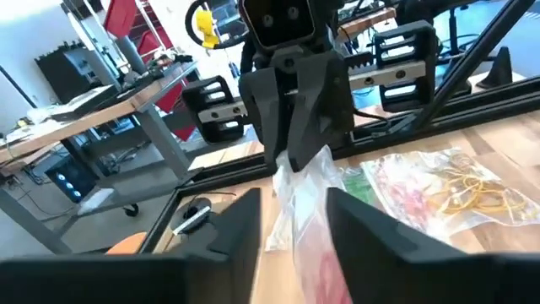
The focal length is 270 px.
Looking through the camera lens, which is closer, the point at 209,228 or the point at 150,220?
the point at 209,228

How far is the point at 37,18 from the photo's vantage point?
12.012 feet

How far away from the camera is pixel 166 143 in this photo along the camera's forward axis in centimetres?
119.6

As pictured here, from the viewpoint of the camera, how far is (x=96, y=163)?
2.188m

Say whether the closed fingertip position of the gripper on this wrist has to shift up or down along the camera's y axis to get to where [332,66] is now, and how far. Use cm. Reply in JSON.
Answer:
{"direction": "up", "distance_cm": 7.4}

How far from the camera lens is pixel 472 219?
31.6 centimetres

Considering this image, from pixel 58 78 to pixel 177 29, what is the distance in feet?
7.497

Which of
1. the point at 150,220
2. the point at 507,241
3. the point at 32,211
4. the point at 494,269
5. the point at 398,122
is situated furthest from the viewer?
the point at 32,211

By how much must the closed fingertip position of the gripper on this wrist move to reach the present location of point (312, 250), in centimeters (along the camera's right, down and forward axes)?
(1.2, 3.2, 3.6)

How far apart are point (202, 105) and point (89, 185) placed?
11.440 ft

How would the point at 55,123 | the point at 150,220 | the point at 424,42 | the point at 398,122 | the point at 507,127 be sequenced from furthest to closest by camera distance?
the point at 150,220
the point at 55,123
the point at 398,122
the point at 507,127
the point at 424,42

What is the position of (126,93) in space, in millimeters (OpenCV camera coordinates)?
(-613, -257, 1143)

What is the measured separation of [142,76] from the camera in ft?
4.211

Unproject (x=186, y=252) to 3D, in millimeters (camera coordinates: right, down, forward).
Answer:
(-18, 21, 57)

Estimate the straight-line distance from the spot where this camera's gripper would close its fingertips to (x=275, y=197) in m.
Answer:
0.397

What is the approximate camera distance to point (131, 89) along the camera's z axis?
118.4 centimetres

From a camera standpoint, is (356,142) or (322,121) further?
(356,142)

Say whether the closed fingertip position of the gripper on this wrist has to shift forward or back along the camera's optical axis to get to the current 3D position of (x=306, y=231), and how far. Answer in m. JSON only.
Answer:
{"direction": "forward", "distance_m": 0.036}

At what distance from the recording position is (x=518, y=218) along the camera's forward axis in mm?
299

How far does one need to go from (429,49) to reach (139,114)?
3.781 ft

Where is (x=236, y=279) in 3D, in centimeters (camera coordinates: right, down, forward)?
(-0.8, 2.9, 6.3)

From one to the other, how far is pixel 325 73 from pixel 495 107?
0.440 meters

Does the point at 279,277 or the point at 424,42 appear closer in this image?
the point at 424,42

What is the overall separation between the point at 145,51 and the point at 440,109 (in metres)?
2.407

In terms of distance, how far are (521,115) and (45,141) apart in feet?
5.038

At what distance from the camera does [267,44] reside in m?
0.202

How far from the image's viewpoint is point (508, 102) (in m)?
0.440
